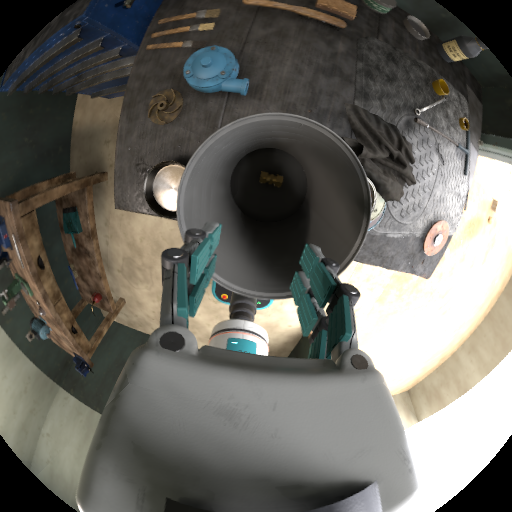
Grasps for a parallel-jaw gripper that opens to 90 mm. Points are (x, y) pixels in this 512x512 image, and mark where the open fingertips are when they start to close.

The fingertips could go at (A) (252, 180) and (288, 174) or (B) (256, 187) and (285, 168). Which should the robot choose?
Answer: A

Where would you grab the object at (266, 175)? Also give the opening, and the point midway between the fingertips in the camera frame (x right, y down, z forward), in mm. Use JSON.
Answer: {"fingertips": [[258, 174], [283, 182]], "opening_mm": 65, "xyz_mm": [36, -186, 426]}

